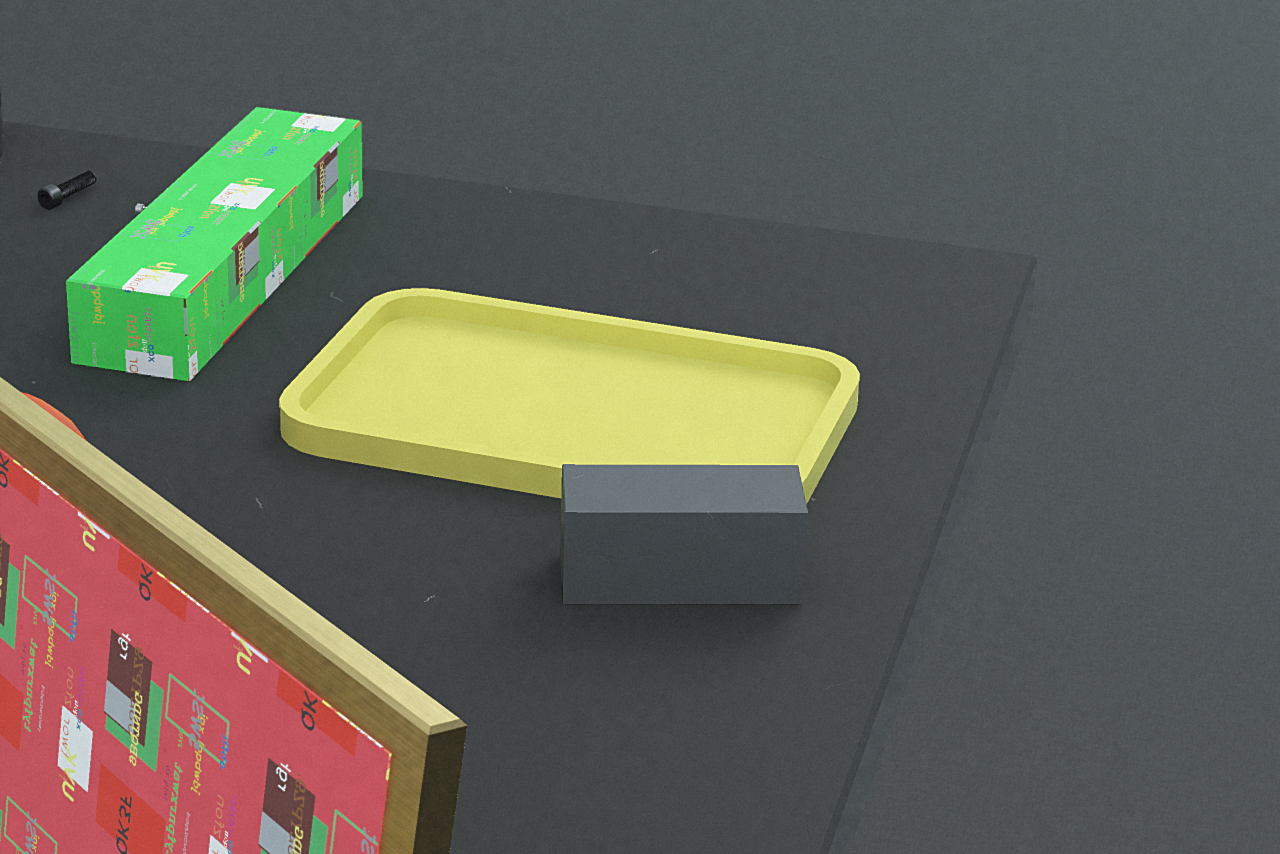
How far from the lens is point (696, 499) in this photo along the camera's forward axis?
92.5 cm

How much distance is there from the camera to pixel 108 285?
105.4cm

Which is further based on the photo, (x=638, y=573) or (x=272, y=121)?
(x=272, y=121)

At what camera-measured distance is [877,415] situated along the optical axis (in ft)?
3.47

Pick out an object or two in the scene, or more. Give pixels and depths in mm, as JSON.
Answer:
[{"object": "bolt", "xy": [64, 190], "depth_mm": 1202}, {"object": "box", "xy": [214, 245], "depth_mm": 1087}]

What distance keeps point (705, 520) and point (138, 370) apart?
0.835ft

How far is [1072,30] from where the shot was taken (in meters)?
4.21

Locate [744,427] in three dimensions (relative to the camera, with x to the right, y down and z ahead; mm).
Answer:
(37, 0, 1038)

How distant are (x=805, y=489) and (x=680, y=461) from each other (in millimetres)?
49

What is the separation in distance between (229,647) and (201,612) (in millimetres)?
10

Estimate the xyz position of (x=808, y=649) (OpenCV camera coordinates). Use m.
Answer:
(0.052, 0.069, 0.912)

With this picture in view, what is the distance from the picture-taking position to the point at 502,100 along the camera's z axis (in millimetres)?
3892

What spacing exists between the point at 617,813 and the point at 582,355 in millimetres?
290

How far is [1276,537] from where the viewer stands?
9.495ft

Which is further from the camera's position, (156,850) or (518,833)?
(518,833)

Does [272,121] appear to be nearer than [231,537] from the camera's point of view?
No

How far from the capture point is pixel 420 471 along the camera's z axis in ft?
3.30

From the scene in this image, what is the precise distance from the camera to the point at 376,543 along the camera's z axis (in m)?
0.96
